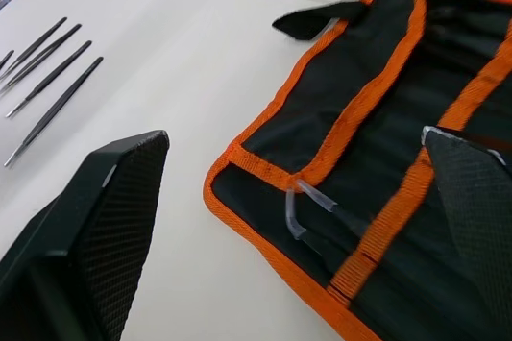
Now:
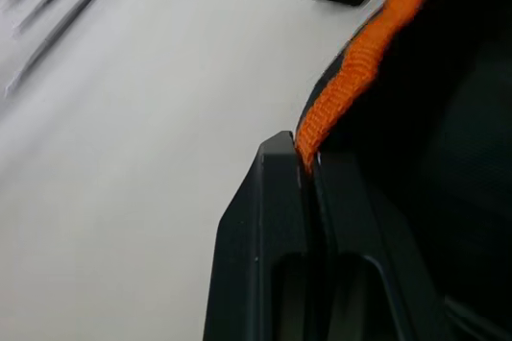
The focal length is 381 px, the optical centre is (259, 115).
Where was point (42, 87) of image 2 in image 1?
[40, 160]
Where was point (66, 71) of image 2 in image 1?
[61, 145]
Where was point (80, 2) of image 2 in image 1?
[68, 90]
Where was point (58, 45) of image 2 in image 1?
[51, 125]
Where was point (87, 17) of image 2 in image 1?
[76, 102]
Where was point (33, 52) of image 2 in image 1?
[28, 132]
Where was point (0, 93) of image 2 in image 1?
[0, 168]
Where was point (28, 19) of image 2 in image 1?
[21, 106]
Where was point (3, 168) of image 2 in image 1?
[9, 226]
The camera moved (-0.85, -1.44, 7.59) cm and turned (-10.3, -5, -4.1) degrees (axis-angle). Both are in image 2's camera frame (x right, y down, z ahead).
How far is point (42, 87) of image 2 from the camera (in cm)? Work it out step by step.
Match in image 1: (40, 160)
Lens distortion: small
With the camera's turn undone = (40, 160) rotated by (10.3, 5, 4.1) degrees = (82, 77)
Parallax in x = 82 - 42 = 40 px
Pixels from centre = 82 - 259 = -177 px
Depth = (focal length * move right - pixels from centre * move ahead) / parallax = (381 * (-0.85) - (-177) * 7.59) / 40 = (-323.85 - (-1343.43)) / 40 = 1019.58 / 40 = 25.5 cm
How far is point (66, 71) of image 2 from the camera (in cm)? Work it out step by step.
Match in image 1: (61, 145)
Lens distortion: small
With the camera's turn undone = (61, 145) rotated by (10.3, 5, 4.1) degrees = (101, 64)
Parallax in x = 101 - 66 = 35 px
Pixels from centre = 101 - 259 = -158 px
Depth = (focal length * move right - pixels from centre * move ahead) / parallax = (381 * (-0.85) - (-158) * 7.59) / 35 = (-323.85 - (-1199.22)) / 35 = 875.37 / 35 = 25.0 cm
